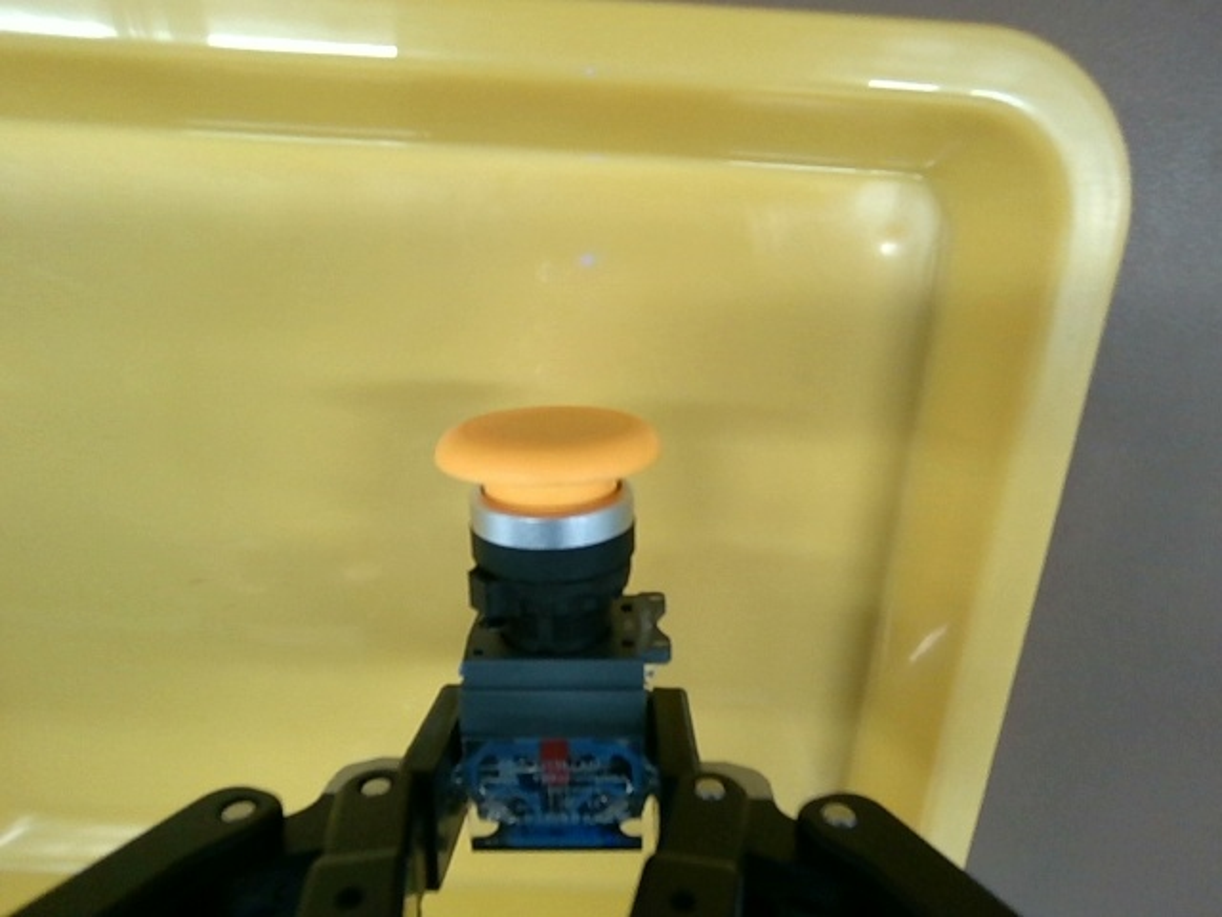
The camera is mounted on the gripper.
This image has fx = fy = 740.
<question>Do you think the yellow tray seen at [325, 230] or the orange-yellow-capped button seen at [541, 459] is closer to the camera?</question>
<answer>orange-yellow-capped button</answer>
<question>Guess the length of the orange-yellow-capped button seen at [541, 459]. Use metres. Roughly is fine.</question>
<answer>0.04</answer>
